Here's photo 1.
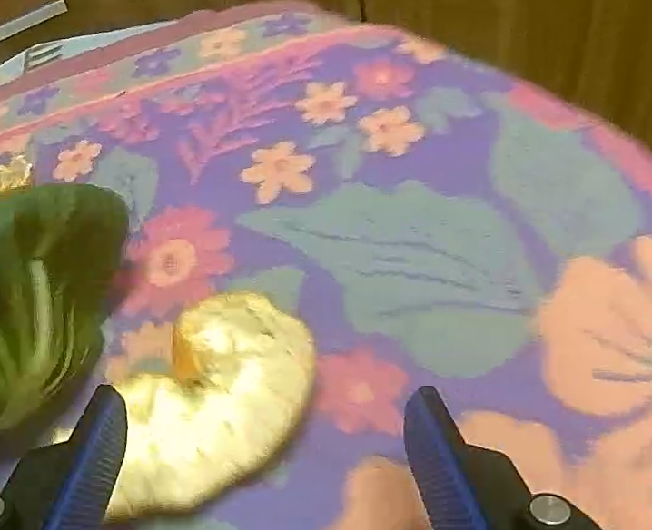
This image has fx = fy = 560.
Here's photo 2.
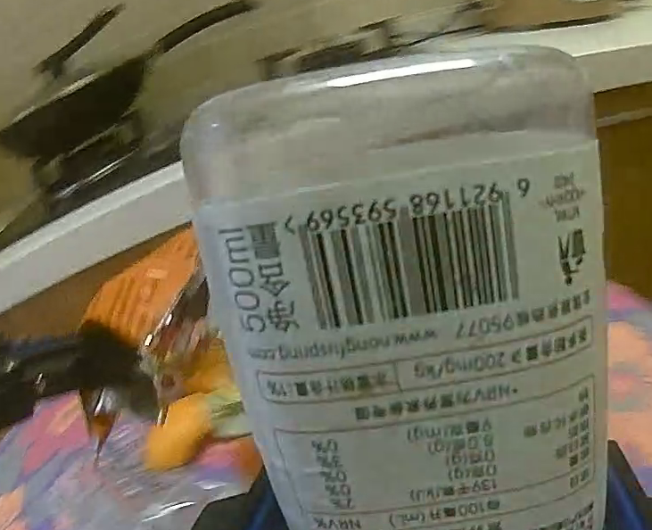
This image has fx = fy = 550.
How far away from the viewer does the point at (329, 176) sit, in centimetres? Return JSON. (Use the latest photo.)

{"result_cm": 7.4}

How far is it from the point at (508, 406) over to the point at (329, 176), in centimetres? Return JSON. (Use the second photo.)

{"result_cm": 4.2}

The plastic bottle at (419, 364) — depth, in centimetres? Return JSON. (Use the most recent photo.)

{"result_cm": 7.6}

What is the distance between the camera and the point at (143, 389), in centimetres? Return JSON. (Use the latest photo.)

{"result_cm": 21.0}

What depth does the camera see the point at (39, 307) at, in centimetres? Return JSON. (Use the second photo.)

{"result_cm": 62.8}

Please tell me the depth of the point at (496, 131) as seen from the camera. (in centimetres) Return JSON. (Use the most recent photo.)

{"result_cm": 7.0}

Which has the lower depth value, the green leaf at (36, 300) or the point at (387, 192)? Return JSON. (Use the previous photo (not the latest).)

{"result": "green leaf at (36, 300)"}

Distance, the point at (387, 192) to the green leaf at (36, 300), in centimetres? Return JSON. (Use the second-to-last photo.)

{"result_cm": 12.7}

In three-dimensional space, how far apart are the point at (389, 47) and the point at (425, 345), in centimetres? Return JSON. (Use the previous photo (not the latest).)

{"result_cm": 16.3}

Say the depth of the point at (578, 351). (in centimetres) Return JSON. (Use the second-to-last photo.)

{"result_cm": 15.8}

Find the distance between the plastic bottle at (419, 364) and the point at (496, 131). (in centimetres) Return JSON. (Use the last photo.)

{"result_cm": 3.4}

